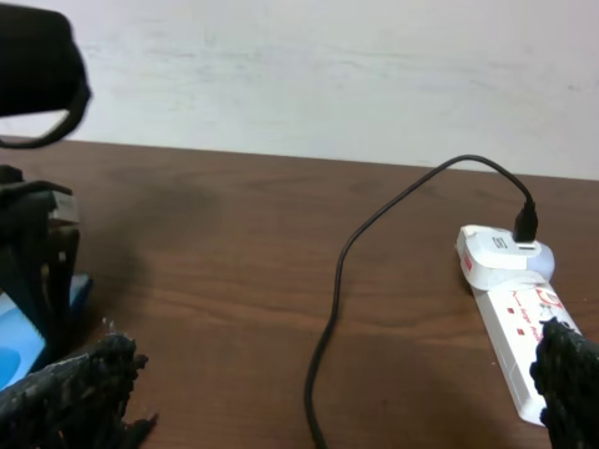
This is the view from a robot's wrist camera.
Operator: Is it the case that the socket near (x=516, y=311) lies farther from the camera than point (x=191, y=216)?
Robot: No.
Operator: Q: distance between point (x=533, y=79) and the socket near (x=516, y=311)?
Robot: 366 millimetres.
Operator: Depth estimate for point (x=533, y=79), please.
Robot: 517 millimetres.
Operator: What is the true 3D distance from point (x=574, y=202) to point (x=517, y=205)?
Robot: 84 millimetres.
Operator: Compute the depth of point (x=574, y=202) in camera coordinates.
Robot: 508 millimetres.
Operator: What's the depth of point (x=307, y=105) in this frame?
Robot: 574 millimetres.
